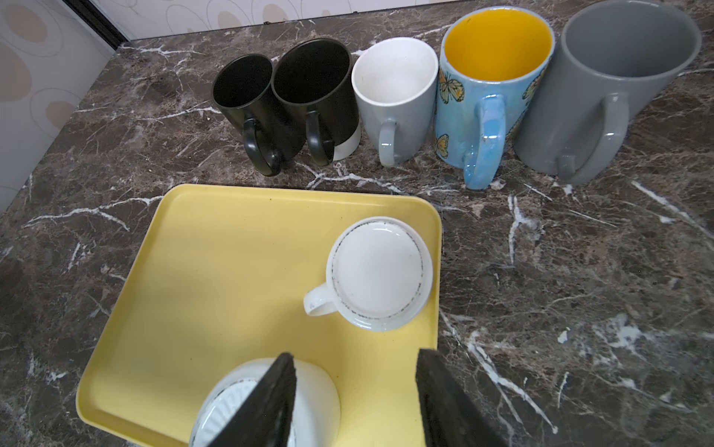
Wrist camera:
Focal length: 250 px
The distance from the grey mug @ column 628, row 44 to the white mug @ column 380, row 270 is 27 centimeters.
The white mug @ column 380, row 270 has a width of 8 centimeters.
Looking through the camera, the white mug @ column 380, row 270 is about 19 centimeters away.
Between the black mug @ column 273, row 135 and the handle @ column 482, row 162, the object deeper in the scene is the black mug.
